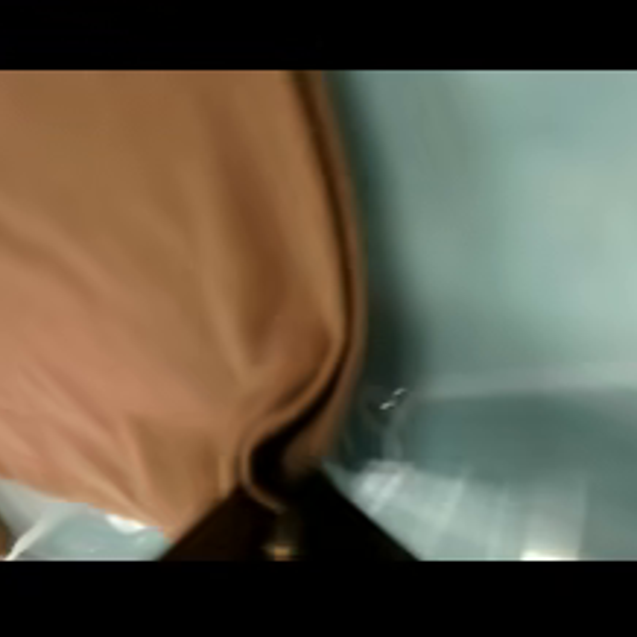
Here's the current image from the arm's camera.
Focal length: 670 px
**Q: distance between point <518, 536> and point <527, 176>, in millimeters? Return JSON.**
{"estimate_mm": 86}

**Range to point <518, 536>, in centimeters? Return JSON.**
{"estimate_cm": 15.0}

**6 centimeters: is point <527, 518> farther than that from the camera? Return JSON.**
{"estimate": true}

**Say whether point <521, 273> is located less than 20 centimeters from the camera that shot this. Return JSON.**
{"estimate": true}

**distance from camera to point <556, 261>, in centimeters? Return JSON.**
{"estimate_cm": 10.7}

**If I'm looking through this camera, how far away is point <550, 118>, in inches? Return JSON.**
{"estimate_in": 3.7}

